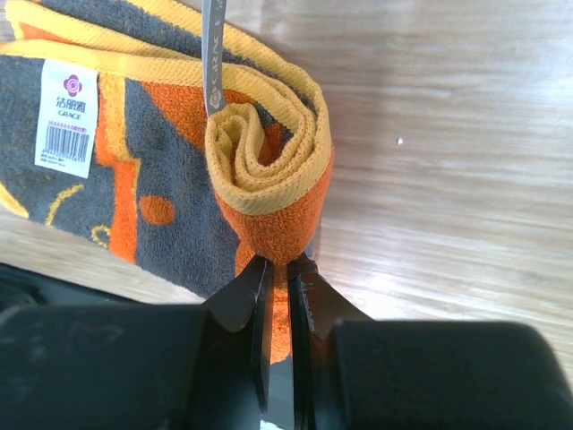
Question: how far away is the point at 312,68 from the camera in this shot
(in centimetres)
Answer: 13.1 cm.

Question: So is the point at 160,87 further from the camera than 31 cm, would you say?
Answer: Nope.

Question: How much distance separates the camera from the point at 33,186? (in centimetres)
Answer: 18.8 cm.

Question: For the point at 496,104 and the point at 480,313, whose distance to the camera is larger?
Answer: The point at 480,313.

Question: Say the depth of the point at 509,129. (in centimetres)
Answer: 12.0 cm.

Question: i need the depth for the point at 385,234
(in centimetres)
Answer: 16.0 cm.

